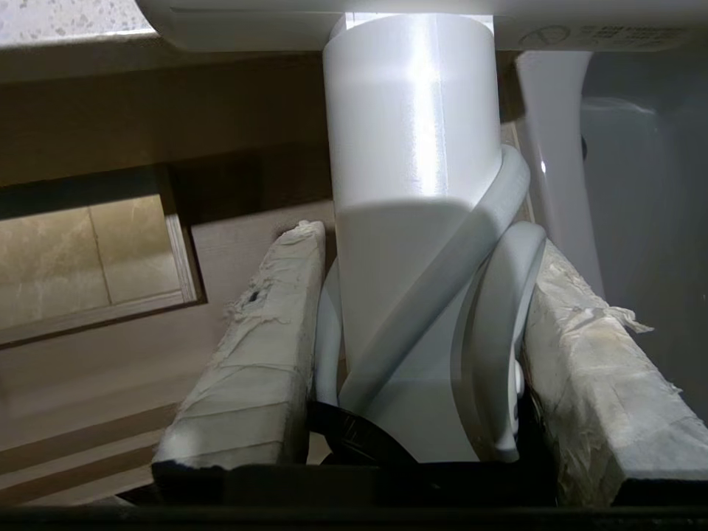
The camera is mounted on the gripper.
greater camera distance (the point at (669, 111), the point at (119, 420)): the point at (669, 111)
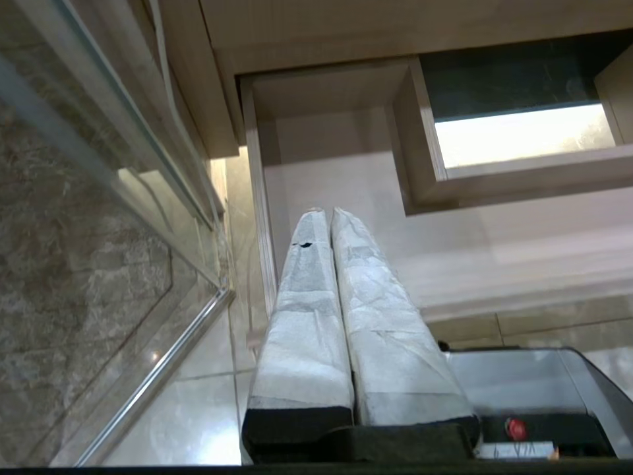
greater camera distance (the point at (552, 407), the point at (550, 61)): the point at (550, 61)
